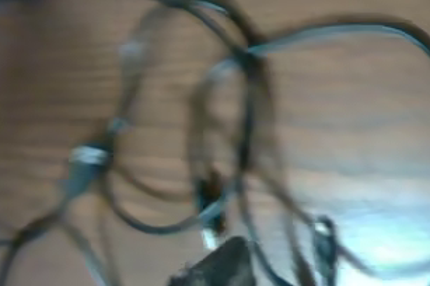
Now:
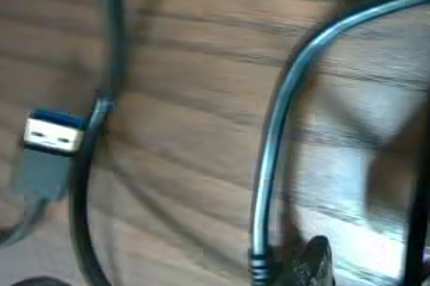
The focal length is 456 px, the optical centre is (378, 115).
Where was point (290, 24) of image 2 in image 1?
[191, 84]
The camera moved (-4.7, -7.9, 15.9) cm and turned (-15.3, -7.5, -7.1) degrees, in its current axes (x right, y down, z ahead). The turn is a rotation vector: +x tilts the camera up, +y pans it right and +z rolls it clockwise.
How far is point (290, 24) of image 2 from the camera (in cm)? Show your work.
Same point in image 1: (191, 84)
Lens distortion: small
Corrected for the turn = (191, 84) rotated by (15.3, 7.5, 7.1) degrees = (262, -60)
Parallax in y = -60 - 24 = -84 px
Pixels from centre = -60 - 115 = -175 px
Depth = (focal length × move down - pixels from centre × move ahead) / parallax = (456 × (-7.9) - (-175) × 15.9) / (-84) = (-3602.4 - (-2782.5)) / (-84) = -819.9 / (-84) = 9.8 cm
